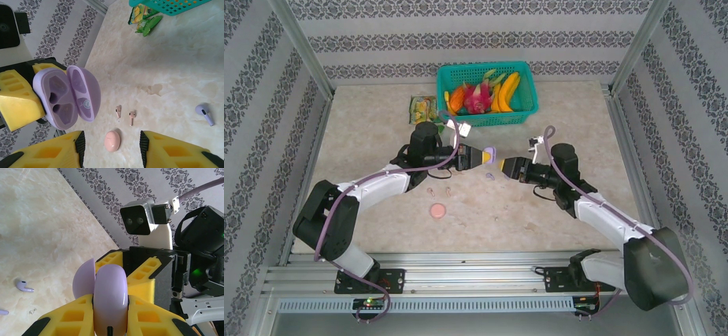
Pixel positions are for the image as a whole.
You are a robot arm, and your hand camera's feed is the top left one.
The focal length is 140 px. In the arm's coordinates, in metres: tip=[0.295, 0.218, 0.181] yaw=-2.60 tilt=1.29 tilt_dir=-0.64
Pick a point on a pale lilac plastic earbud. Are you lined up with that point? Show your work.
Pale lilac plastic earbud: at (204, 112)
Where the gripper would land if lowered straight down: (216, 161)
Error right in the picture ≈ 0.014 m, ignoring height (the point only appears left of the landing spot because of the viewpoint)
Error up in the picture ≈ 0.057 m
Picture right, in the arm's axes = (cos(yaw), sin(yaw)) = (cos(-2.60), sin(-2.60)) = (-0.857, -0.516)
Picture up, in the arm's axes = (-sin(yaw), cos(yaw)) = (0.516, -0.857)
Move = error right × picture right + error up × picture up = 0.014 × (-0.857, -0.516) + 0.057 × (0.516, -0.857) = (0.017, -0.056) m
Goal = tip + move = (0.295, 0.218) + (0.017, -0.056) = (0.312, 0.162) m
Distance to move = √(0.017² + (-0.056)²) = 0.059 m
Lined up (within 0.02 m)? 0.059 ≥ 0.02, so no
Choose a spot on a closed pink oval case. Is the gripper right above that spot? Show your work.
Closed pink oval case: at (112, 140)
Where the gripper would land if lowered straight down: (216, 161)
Error right in the picture ≈ -0.190 m
Error up in the picture ≈ 0.062 m
Picture right, in the arm's axes = (cos(yaw), sin(yaw)) = (cos(-2.60), sin(-2.60)) = (-0.857, -0.516)
Picture up, in the arm's axes = (-sin(yaw), cos(yaw)) = (0.516, -0.857)
Move = error right × picture right + error up × picture up = -0.190 × (-0.857, -0.516) + 0.062 × (0.516, -0.857) = (0.195, 0.045) m
Goal = tip + move = (0.295, 0.218) + (0.195, 0.045) = (0.490, 0.263) m
Distance to move = √(0.195² + 0.045²) = 0.200 m
Lined up (within 0.02 m)? 0.200 ≥ 0.02, so no
